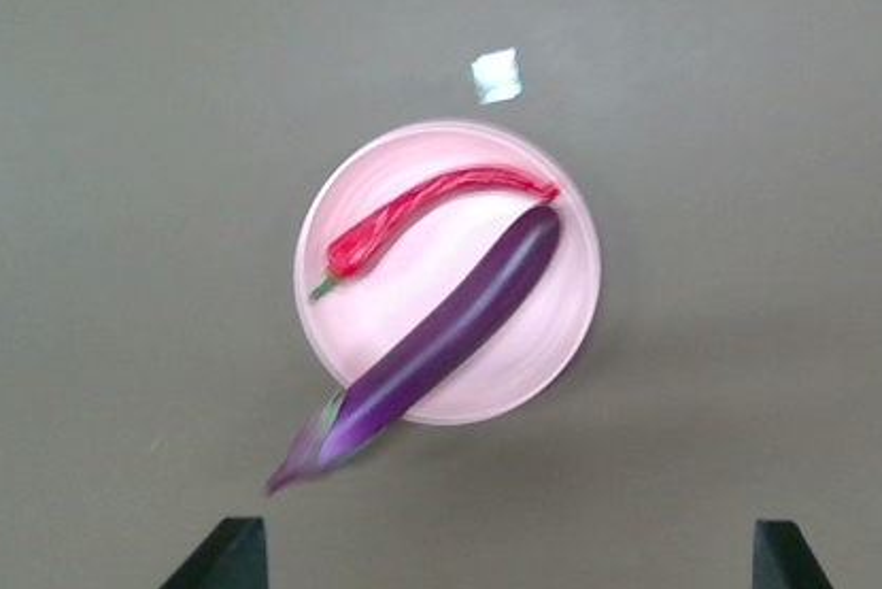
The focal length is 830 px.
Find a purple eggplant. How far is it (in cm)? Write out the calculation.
Location: (500, 281)
Endpoints: (294, 482), (560, 222)
Span in the image = sqrt((560 - 294)^2 + (482 - 222)^2) = 372 px
Physical span ≈ 23.4 cm
Depth = focal length * physical span / span in the image = 830 * 23.4 / 372 = 52.2 cm
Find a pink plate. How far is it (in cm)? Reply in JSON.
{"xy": [362, 317], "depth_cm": 56.2}
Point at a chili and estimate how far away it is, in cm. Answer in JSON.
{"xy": [362, 243], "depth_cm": 54.2}
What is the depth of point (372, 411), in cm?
51.2
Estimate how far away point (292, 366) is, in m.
0.571
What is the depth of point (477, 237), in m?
0.560
